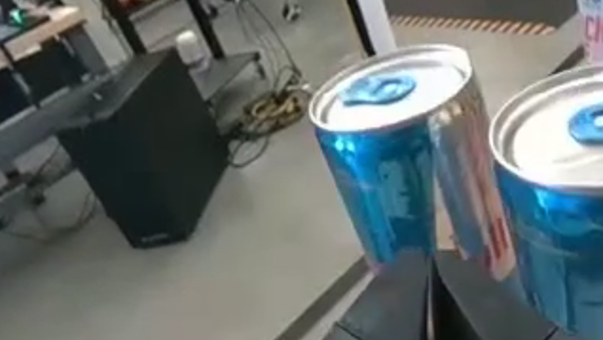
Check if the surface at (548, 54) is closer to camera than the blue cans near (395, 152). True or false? false
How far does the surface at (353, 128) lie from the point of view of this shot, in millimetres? Somewhere near 173 millimetres.
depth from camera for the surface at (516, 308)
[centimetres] Roughly 7.7 centimetres.
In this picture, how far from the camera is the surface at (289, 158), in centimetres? 261.9 centimetres, roughly.
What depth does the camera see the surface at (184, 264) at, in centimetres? The surface at (184, 264) sits about 227.8 centimetres away.
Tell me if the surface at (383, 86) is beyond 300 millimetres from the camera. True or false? false
